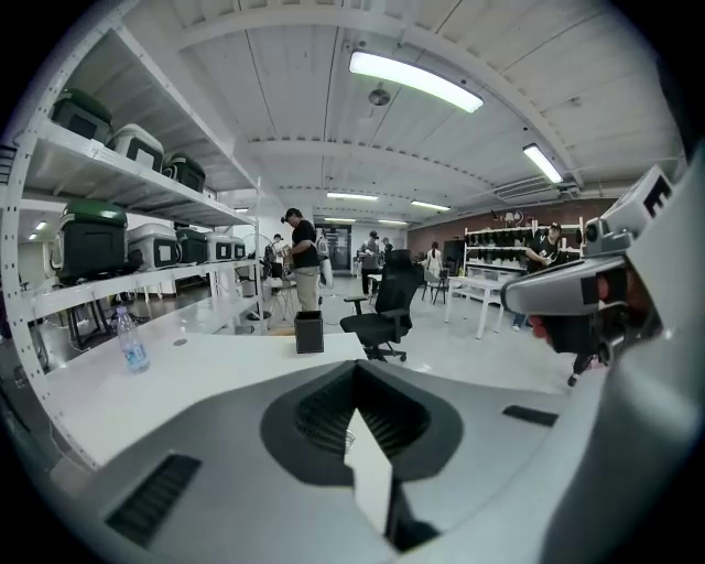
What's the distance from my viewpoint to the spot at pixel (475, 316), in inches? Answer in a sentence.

The z-distance from the camera to the spot at pixel (475, 316) is 103.6 inches.

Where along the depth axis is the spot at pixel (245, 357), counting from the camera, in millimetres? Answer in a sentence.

The distance from the camera to the spot at pixel (245, 357) is 443 millimetres.

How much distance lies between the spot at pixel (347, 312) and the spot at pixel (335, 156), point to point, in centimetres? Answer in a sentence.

The spot at pixel (335, 156) lies at a distance from the spot at pixel (347, 312) of about 272.6 centimetres.

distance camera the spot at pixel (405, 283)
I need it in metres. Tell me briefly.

The depth of the spot at pixel (405, 283) is 1.430 metres.

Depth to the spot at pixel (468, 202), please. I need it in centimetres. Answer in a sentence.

The spot at pixel (468, 202) appears at a camera distance of 367.7 centimetres.

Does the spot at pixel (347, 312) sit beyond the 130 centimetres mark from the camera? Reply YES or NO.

YES

